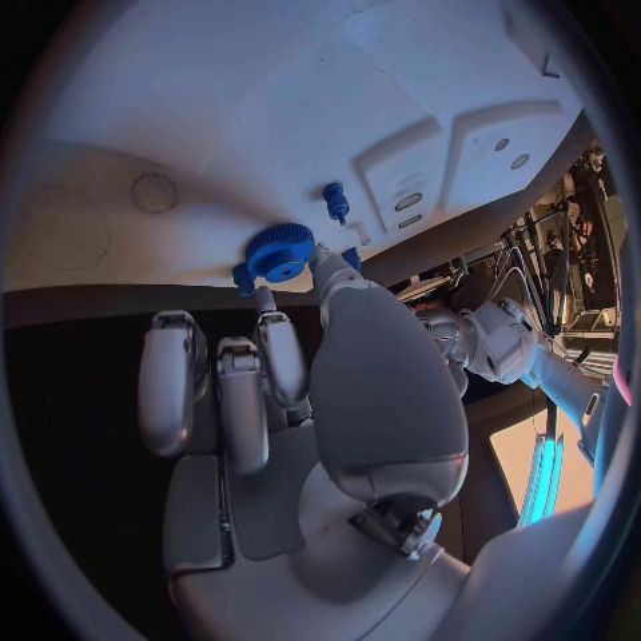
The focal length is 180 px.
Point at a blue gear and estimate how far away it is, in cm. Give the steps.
Position in the image: (277, 254)
Edge pixels: (248, 264), (313, 242)
Size in the image = √((313 − 248)² + (264 − 242)²) = 69 px
Real size ≈ 5.5 cm
Distance = focal length × real size ÷ size in the image = 180 × 5.5 ÷ 69 = 14.3 cm
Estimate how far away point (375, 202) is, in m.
0.120
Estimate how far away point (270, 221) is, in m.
0.117
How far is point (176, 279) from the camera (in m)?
0.128
